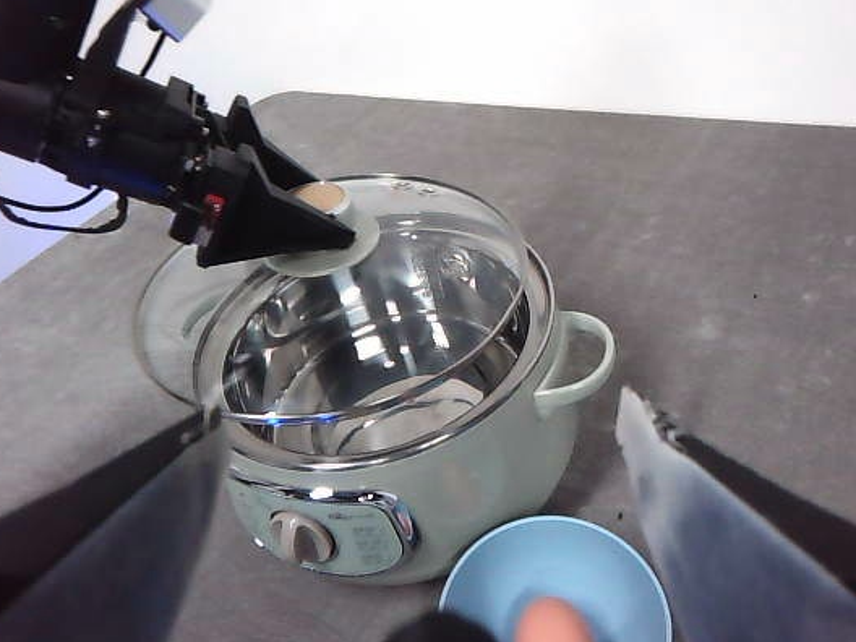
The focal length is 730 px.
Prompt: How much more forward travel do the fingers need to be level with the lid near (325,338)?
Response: 36.5 centimeters.

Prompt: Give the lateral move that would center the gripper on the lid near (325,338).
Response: 7.5 centimeters to the left.

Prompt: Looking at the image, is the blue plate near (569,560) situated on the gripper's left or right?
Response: Right.

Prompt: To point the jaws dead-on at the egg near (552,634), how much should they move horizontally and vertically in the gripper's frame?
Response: 6.5 centimeters to the right / 24.0 centimeters down.

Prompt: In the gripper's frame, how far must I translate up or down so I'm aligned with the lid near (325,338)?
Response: 15.7 centimeters down.

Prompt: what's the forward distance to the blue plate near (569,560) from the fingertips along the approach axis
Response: 22.2 centimeters.

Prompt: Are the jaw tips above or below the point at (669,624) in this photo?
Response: Above.

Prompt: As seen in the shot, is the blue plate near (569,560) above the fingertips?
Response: No.

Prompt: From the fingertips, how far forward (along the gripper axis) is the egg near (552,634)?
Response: 17.7 centimeters.

